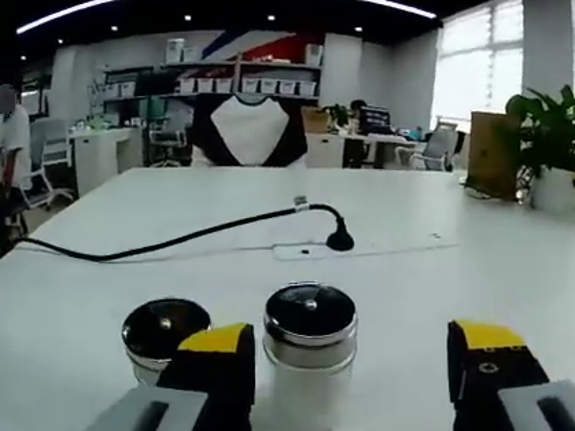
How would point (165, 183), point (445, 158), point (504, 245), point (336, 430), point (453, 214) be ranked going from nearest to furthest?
1. point (336, 430)
2. point (504, 245)
3. point (453, 214)
4. point (165, 183)
5. point (445, 158)

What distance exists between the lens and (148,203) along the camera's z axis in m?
0.536

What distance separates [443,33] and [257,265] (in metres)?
4.519

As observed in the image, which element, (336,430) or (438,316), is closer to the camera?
(336,430)

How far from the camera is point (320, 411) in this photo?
0.422 ft

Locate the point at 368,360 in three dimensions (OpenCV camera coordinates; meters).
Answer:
(0.056, 0.112, 0.194)

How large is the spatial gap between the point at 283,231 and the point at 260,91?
4574mm

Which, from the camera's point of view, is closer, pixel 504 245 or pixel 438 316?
pixel 438 316

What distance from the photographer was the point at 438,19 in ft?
10.275

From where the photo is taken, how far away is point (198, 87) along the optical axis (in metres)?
4.486

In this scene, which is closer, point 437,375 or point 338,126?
point 437,375

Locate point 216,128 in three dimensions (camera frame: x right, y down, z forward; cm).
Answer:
(-28.1, -32.0, 103.7)

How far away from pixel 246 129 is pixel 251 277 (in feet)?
2.872

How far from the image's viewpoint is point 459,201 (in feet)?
2.030

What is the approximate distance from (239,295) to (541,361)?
28.8 centimetres

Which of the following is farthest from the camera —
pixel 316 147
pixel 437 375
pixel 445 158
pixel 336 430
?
pixel 316 147

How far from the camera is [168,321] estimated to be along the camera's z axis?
111 mm

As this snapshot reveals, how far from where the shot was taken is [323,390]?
4.83 inches

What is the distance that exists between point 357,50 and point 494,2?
2769 millimetres

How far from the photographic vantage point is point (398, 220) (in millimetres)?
484

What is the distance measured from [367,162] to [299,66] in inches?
83.89

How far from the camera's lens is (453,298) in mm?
257

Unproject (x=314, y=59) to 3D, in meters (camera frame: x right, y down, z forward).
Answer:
(0.362, -2.649, 4.413)
